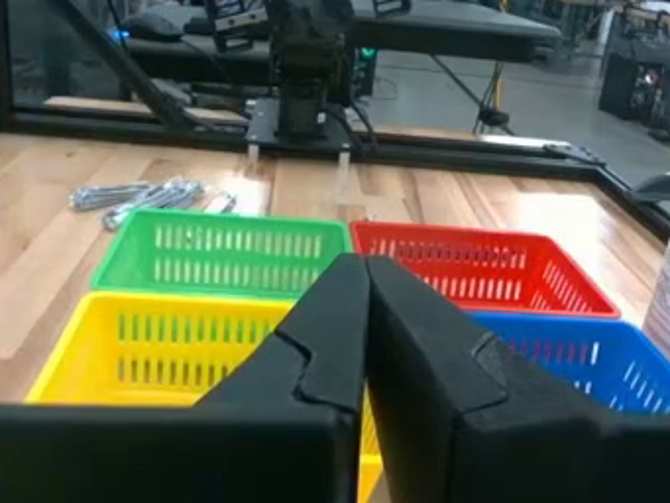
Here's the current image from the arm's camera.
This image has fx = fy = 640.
the red tray at (503, 272) offset left or right of the gripper (centimeters; count right as positive): 13.0
the green tray at (181, 252) lateral offset relative to the gripper (centimeters; positive means right): -10.4
end effector approach offset of the red tray at (503, 272) (centimeters): 31.8
measured depth of the green tray at (181, 252) (centimeters): 45.1
